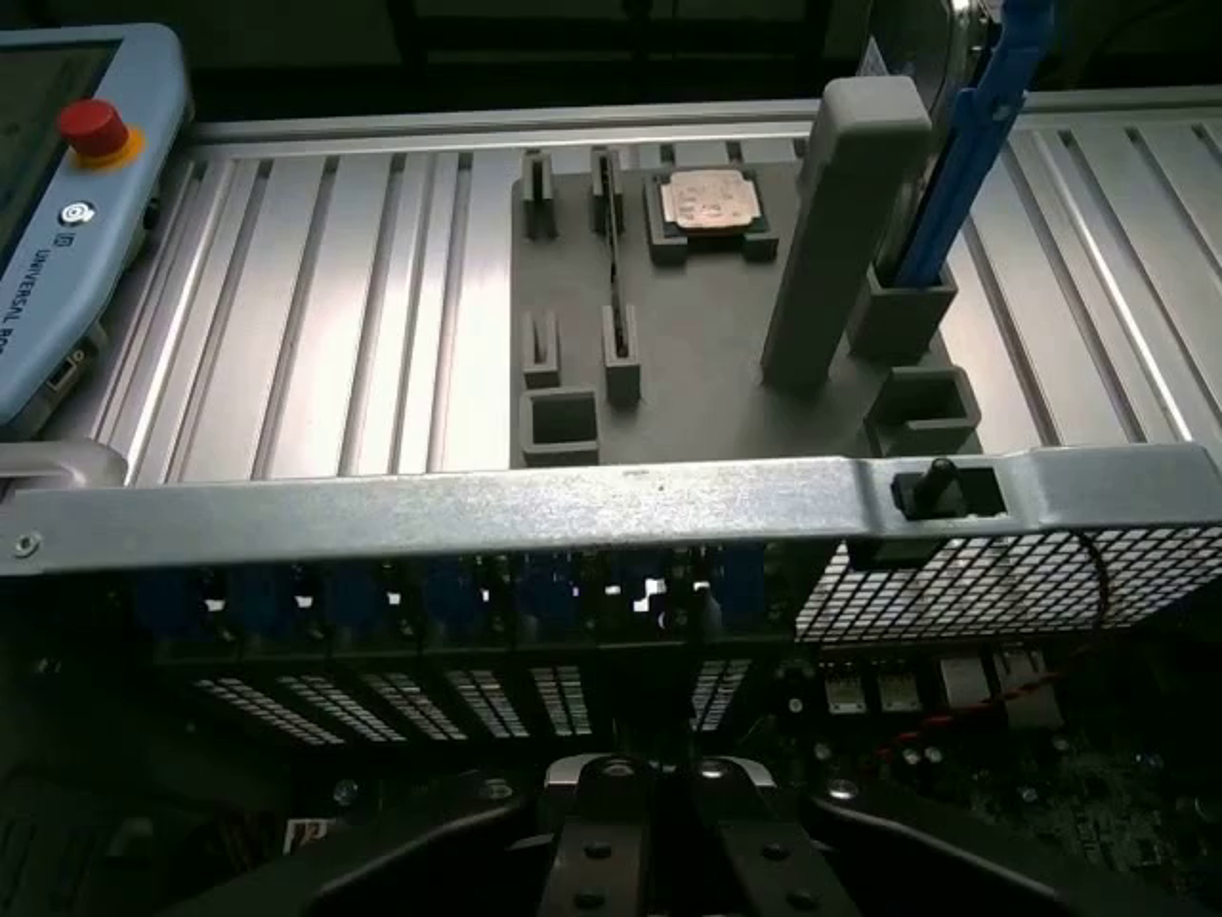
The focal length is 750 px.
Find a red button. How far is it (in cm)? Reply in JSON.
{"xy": [90, 125], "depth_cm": 38.1}
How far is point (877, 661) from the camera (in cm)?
25.4
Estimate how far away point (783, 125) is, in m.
0.46
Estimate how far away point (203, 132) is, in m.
0.47
